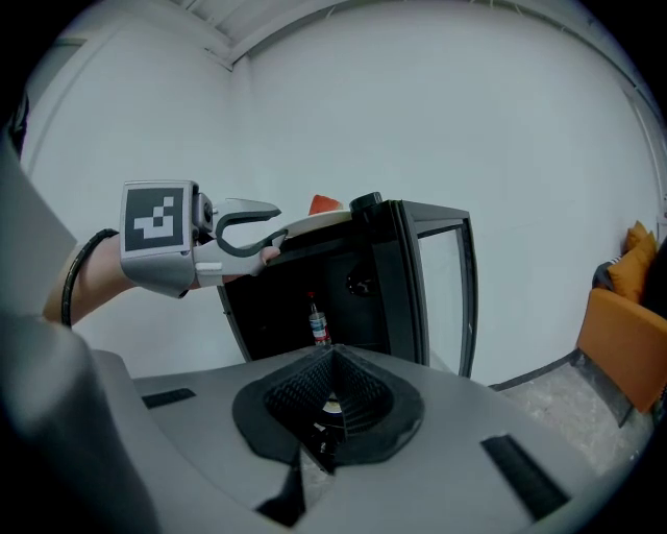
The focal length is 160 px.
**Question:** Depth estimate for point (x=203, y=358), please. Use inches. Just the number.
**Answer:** 17.5

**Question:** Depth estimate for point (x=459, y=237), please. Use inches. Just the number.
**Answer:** 13.6

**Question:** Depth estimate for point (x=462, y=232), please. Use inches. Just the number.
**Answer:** 13.4

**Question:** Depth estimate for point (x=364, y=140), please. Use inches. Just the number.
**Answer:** 19.9

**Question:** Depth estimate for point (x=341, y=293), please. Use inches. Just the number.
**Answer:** 21.3

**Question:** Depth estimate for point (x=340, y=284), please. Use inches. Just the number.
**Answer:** 21.1

